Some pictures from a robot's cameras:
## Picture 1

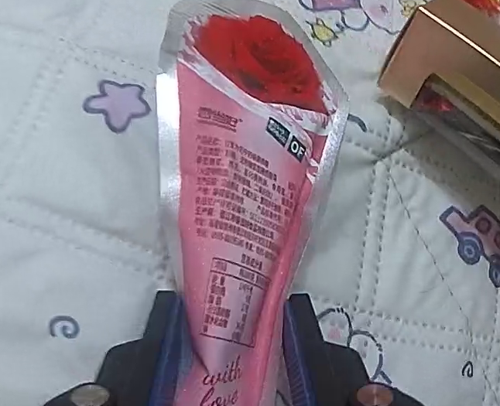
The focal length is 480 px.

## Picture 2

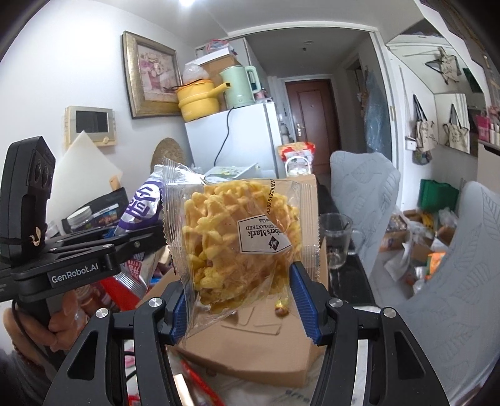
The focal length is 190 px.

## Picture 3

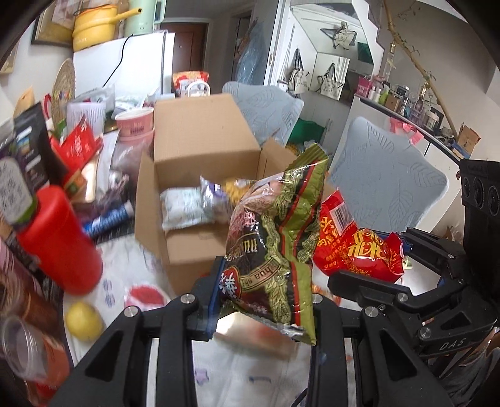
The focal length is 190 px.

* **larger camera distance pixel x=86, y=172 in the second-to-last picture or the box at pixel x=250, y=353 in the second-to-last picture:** pixel x=86, y=172 in the second-to-last picture
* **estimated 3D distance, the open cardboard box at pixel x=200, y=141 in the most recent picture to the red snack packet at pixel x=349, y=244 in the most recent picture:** 14 inches
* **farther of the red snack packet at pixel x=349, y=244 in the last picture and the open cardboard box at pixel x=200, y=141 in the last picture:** the open cardboard box
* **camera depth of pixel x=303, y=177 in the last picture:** 3 inches
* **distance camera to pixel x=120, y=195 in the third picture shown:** 12 inches
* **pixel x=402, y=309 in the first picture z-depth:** 6 inches
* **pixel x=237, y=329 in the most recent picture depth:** 7 inches
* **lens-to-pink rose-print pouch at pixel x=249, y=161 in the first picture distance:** 5 inches
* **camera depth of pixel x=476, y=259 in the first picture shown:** 6 inches
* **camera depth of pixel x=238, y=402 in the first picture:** 4 inches
